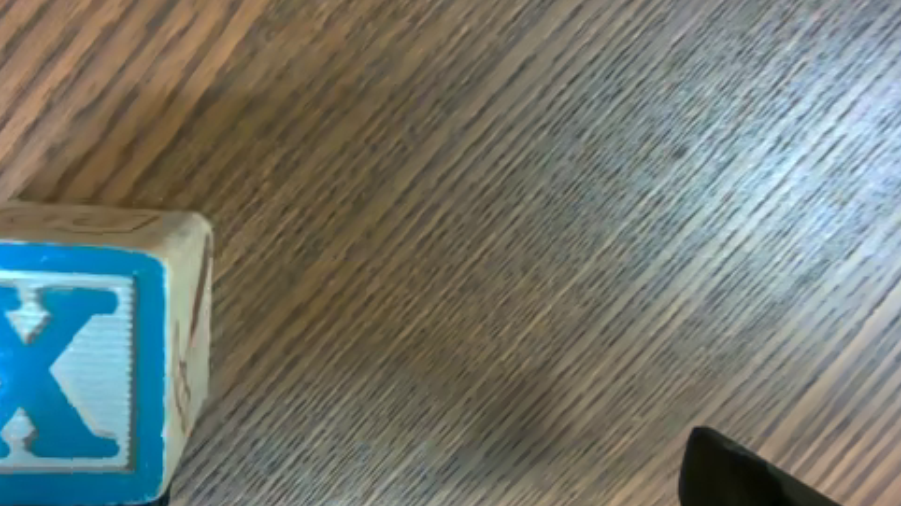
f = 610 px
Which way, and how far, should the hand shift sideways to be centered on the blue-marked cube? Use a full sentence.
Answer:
Lining my fingers up with the blue-marked cube takes a sideways move of 40 millimetres to the left.
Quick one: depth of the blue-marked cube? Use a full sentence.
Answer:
The blue-marked cube lies at roughly 62 millimetres from the camera.
